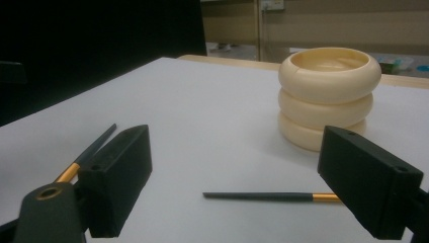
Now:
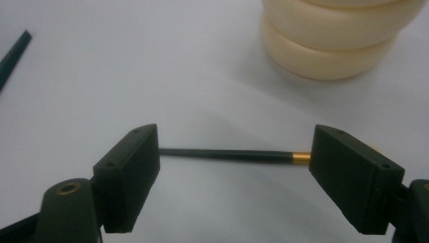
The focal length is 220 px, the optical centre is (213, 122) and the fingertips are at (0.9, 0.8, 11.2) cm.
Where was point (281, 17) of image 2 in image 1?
[292, 110]
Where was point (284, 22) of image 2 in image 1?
[294, 113]
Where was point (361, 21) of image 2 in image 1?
[340, 111]
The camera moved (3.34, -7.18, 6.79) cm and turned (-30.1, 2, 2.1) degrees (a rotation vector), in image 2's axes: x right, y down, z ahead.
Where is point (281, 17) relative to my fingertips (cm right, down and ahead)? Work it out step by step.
In image 1: (292, 110)
Lens distortion: small
Corrected for the turn = (292, 110) rotated by (30.1, -2, -2.1) degrees = (295, -25)
Disparity in y = -25 - 17 = -42 px
Pixels from centre = -25 - 122 = -147 px
Depth = (focal length * move down - pixels from centre * move ahead) / disparity = (220 * (-7.18) - (-147) * 6.79) / (-42) = (-1579.6 - (-998.13)) / (-42) = -581.47 / (-42) = 13.8 cm
Right of the camera = (x - centre x) * depth / focal length = (281 - 213) * 13.8 / 220 = 4.3 cm
Down from the camera = (y - centre y) * depth / focal length = (17 - 122) * 13.8 / 220 = -6.6 cm
Offset = (right, down, depth) - fingertips = (4.3, -6.6, 13.8) - (0.9, 0.8, 11.2) = (3.4, -7.4, 2.6) cm
Would closing now pinch that exact spot? no
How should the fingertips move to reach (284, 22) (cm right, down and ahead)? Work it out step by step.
In image 1: (294, 113)
Lens distortion: small
Corrected for the turn = (294, 113) rotated by (30.1, -2, -2.1) degrees = (297, -20)
Disparity in y = -20 - 22 = -42 px
Pixels from centre = -20 - 122 = -142 px
Depth = (focal length * move down - pixels from centre * move ahead) / disparity = (220 * (-7.18) - (-142) * 6.79) / (-42) = (-1579.6 - (-964.18)) / (-42) = -615.42 / (-42) = 14.7 cm
Right of the camera = (x - centre x) * depth / focal length = (284 - 213) * 14.7 / 220 = 4.7 cm
Down from the camera = (y - centre y) * depth / focal length = (22 - 122) * 14.7 / 220 = -6.7 cm
Offset = (right, down, depth) - fingertips = (4.7, -6.7, 14.7) - (0.9, 0.8, 11.2) = (3.8, -7.5, 3.5) cm
Would closing now pinch that exact spot? no
